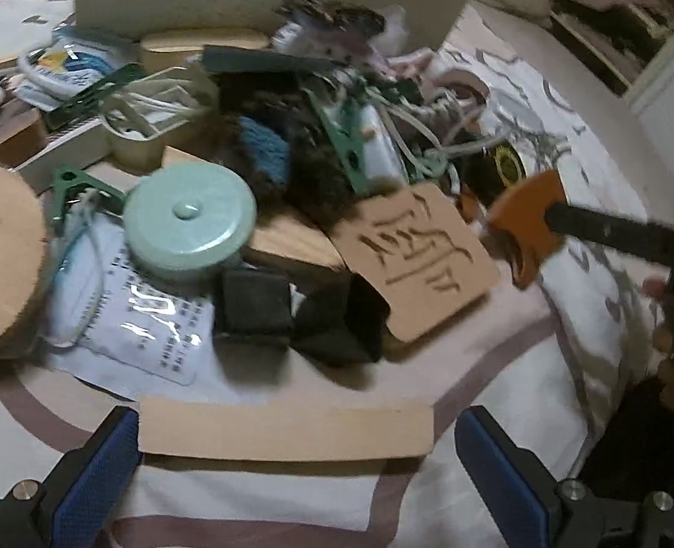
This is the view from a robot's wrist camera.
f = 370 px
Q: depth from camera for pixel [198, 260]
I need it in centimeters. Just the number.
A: 11.7
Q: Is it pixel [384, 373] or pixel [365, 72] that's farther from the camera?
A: pixel [365, 72]
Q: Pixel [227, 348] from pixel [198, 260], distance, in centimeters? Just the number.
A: 3.1
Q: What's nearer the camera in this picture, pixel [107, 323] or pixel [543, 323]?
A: pixel [107, 323]
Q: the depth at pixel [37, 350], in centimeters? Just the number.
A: 9.4
